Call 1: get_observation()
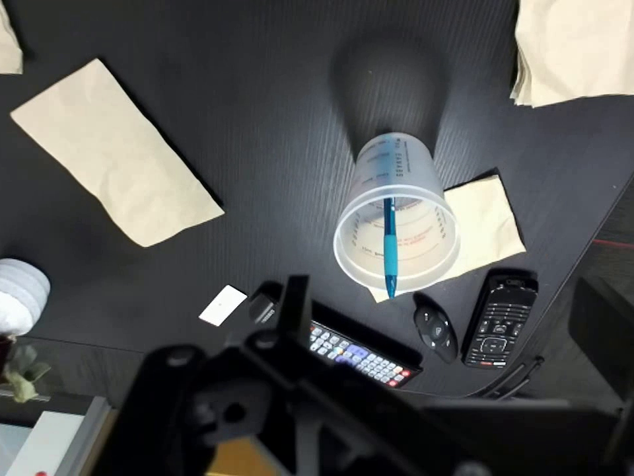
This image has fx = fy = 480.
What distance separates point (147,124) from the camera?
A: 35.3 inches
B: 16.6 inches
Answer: B
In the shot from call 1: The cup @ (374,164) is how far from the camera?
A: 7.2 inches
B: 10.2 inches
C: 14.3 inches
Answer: C
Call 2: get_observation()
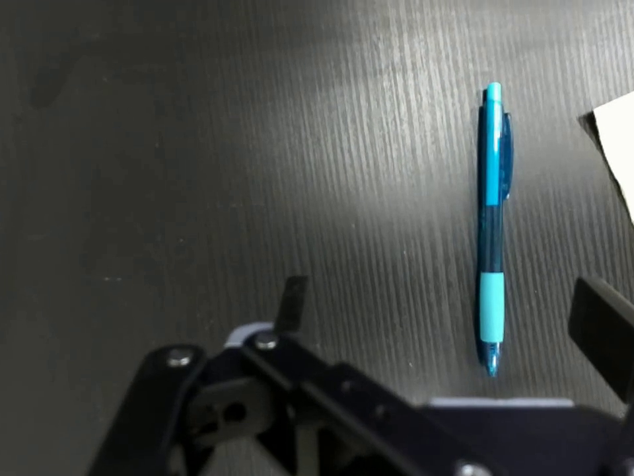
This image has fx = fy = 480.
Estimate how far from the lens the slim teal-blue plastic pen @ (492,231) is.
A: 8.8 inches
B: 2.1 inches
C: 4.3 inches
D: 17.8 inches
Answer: A
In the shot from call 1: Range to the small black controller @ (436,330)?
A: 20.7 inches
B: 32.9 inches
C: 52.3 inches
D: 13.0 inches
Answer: A
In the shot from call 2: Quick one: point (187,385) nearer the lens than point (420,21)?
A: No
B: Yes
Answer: B
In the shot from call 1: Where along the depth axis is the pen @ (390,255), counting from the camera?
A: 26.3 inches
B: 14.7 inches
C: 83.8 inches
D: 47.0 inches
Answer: B
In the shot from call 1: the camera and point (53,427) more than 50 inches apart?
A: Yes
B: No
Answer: A
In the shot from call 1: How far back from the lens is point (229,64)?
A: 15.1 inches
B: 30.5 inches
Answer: A
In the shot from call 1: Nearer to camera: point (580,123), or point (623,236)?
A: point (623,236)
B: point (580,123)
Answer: B
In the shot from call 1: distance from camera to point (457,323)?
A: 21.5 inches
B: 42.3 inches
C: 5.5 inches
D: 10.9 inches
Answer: A
